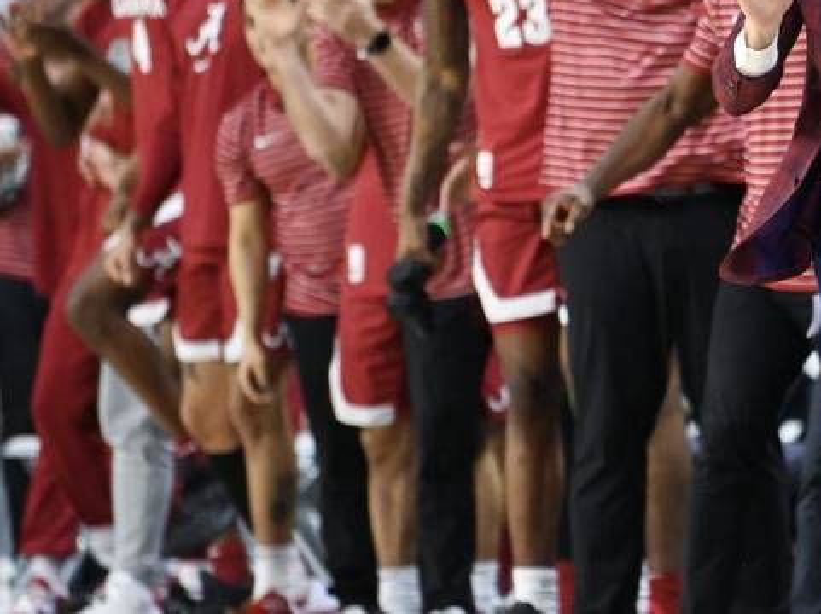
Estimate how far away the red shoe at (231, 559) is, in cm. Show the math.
Edge pixels: (228, 531), (229, 585)
Actual size across the line of sight ≈ 20.6 cm
Size in pixels = √((229 - 228)² + (585 - 531)²) = 54 px
Focal length ≈ 5470 px
Depth = focal length × actual size / size in pixels = 5470 × 20.6 / 54 = 2086.7 cm
